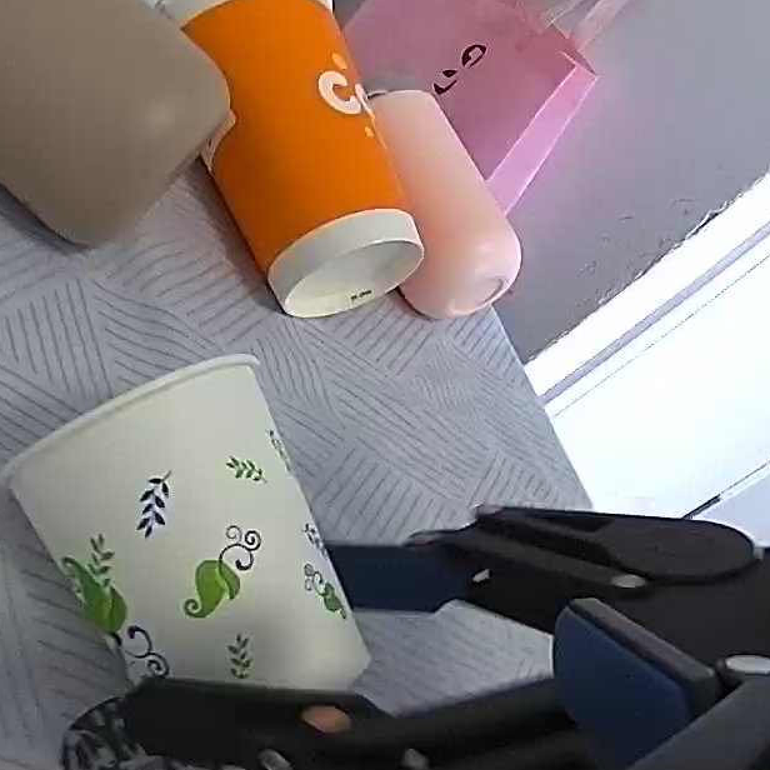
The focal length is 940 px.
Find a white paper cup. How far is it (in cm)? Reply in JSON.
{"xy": [169, 506], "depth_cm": 19.3}
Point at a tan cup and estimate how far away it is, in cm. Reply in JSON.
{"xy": [50, 73], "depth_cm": 25.6}
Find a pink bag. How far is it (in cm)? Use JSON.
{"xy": [446, 21], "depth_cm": 98.7}
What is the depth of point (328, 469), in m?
0.321
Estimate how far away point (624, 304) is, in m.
0.922
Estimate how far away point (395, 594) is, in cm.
24.3
